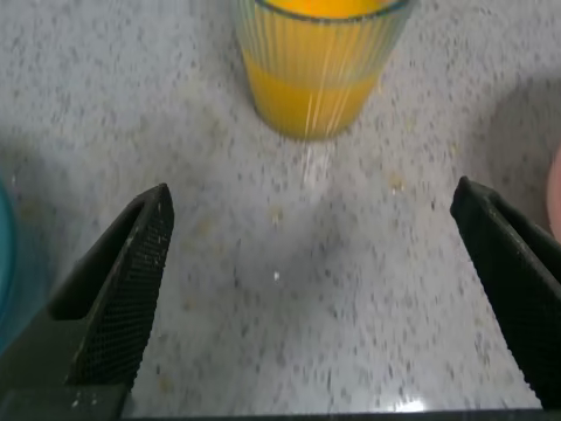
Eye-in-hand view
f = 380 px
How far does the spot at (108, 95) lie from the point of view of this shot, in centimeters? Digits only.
24.1
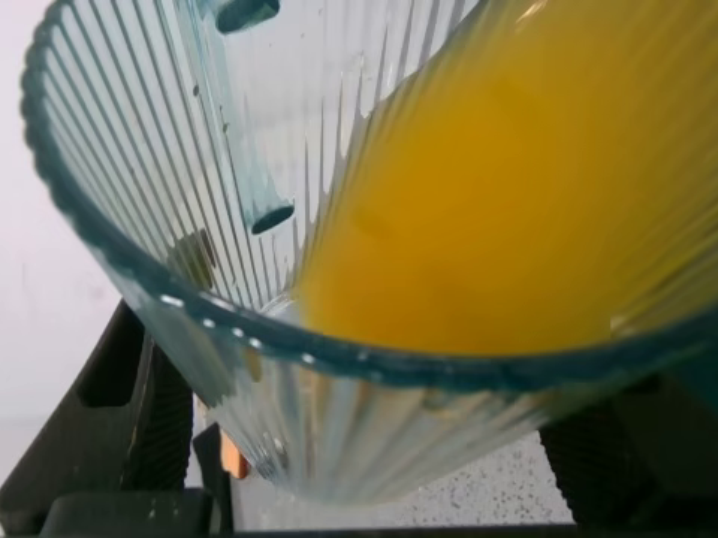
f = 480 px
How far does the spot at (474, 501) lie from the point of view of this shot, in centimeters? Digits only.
33.0
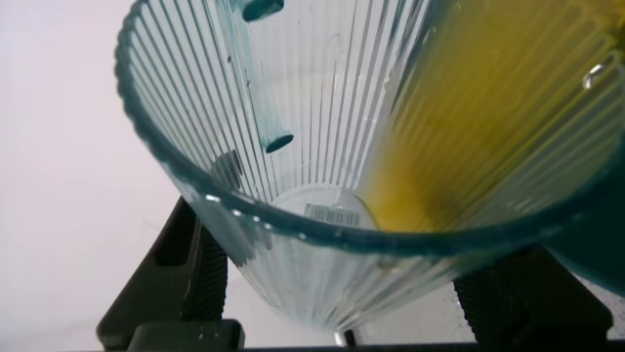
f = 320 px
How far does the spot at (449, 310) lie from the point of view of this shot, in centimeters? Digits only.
37.3
